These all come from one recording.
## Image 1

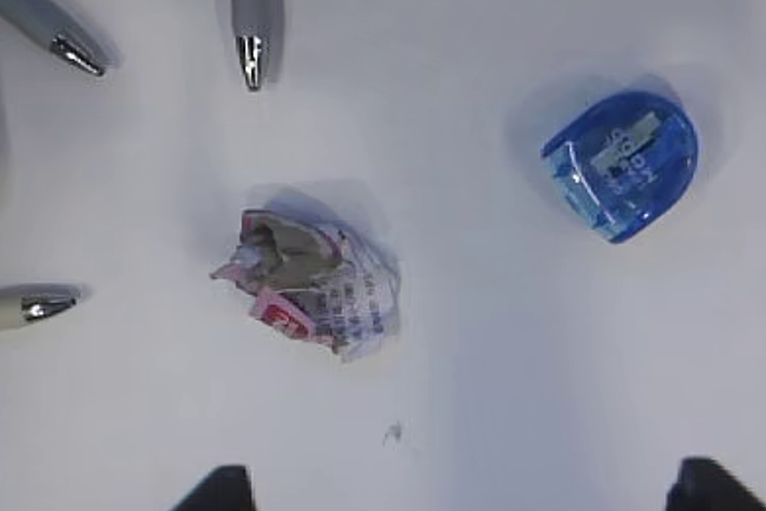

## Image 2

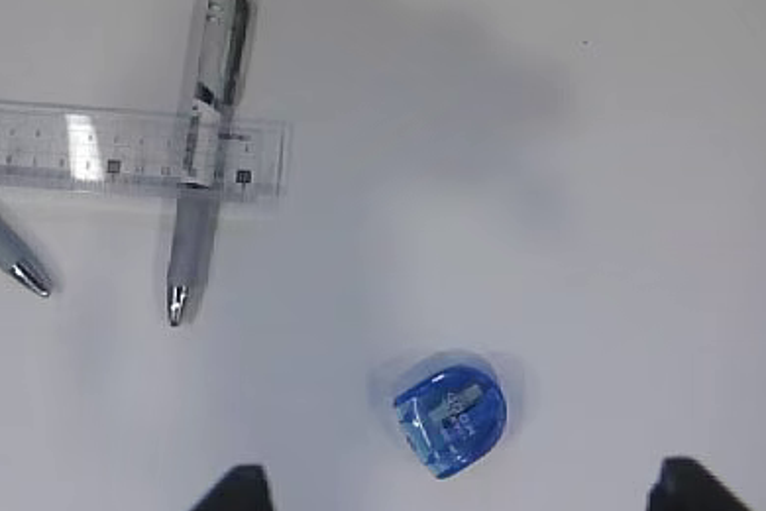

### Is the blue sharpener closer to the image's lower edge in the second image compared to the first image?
yes

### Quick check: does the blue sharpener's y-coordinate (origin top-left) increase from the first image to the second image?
yes

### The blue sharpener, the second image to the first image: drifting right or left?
right

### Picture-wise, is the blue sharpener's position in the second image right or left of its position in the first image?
left

